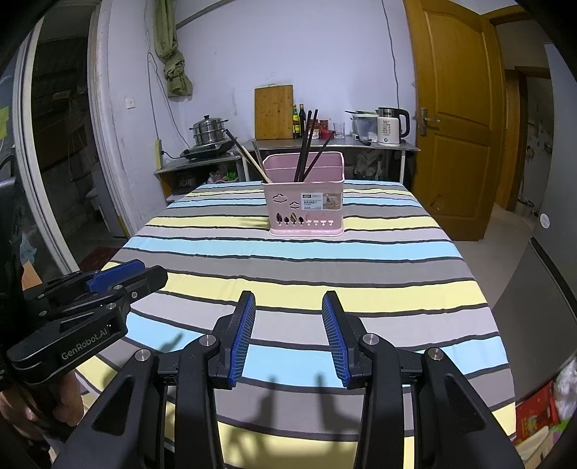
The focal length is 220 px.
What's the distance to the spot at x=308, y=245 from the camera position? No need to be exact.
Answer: 0.38 m.
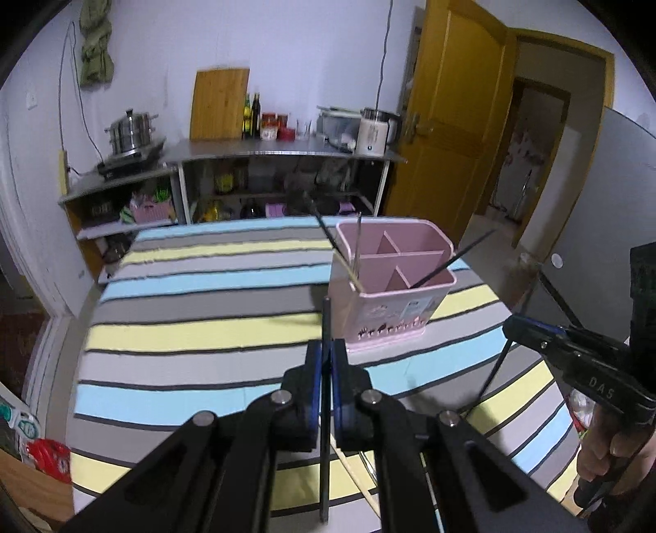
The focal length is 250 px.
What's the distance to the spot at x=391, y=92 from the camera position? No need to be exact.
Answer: 1.25 m.
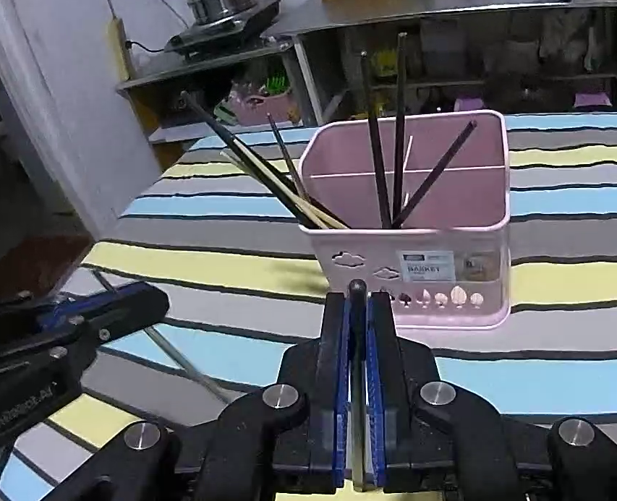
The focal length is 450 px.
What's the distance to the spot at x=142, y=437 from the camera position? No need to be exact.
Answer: 0.07 m.
